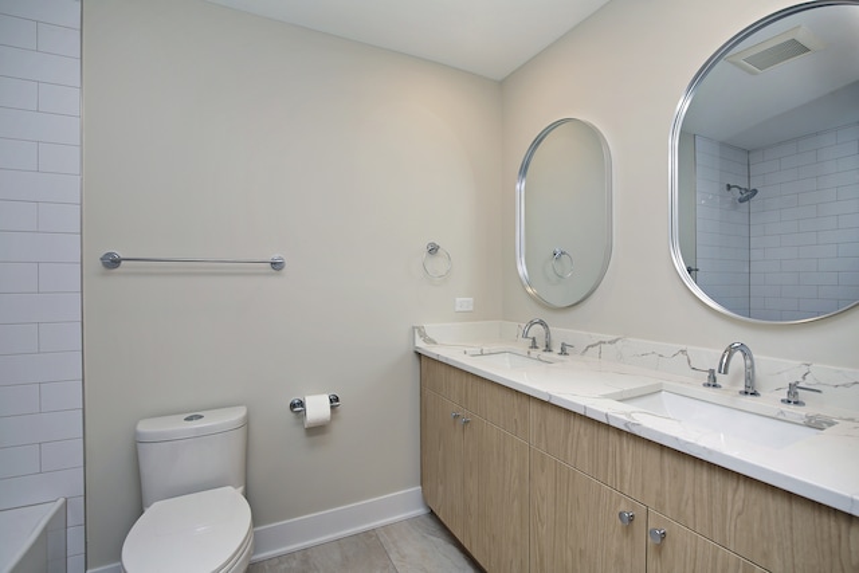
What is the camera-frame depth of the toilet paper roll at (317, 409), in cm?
180.0
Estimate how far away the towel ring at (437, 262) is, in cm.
217.2
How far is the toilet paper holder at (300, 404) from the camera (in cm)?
182.5
